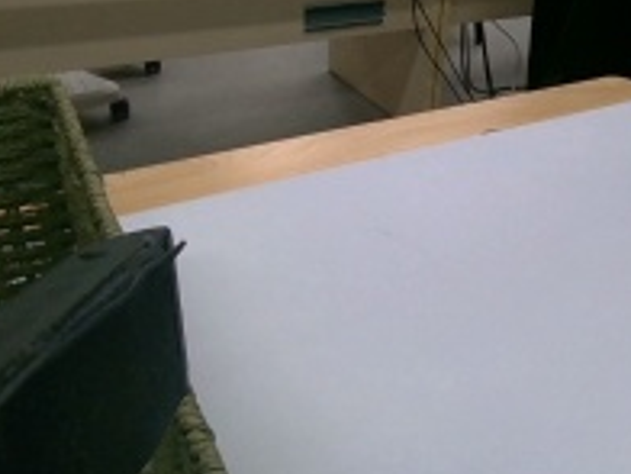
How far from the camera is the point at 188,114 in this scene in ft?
6.72

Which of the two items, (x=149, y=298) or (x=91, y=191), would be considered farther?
(x=91, y=191)

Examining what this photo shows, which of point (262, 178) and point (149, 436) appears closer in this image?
point (149, 436)

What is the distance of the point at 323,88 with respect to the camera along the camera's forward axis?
220.9 centimetres

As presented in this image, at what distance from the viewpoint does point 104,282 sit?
0.270 feet

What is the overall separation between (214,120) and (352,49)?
1.608 ft

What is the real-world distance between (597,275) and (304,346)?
0.19 metres

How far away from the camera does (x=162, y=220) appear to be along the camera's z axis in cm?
47.9

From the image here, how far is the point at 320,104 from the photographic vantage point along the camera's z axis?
6.944 feet

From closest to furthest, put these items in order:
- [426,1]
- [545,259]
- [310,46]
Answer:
[545,259] < [426,1] < [310,46]

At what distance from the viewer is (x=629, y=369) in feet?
1.17

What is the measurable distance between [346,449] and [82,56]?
52.34 inches

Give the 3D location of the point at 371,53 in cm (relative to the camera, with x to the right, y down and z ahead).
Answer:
(17.1, -54.5, 205.8)

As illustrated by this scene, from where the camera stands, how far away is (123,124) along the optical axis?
6.524ft

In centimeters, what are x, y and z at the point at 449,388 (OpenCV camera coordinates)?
(6.8, 7.6, 34.9)

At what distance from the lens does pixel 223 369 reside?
366 mm

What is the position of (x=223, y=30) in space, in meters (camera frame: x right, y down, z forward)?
(-0.193, -0.449, 1.556)

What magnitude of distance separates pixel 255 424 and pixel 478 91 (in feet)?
6.01

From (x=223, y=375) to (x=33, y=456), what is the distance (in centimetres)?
29.9

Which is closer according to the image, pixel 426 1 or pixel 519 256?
pixel 519 256

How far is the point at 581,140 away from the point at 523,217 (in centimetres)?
14.9

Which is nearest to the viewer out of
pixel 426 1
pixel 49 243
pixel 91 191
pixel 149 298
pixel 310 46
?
pixel 149 298

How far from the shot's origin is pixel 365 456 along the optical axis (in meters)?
0.32
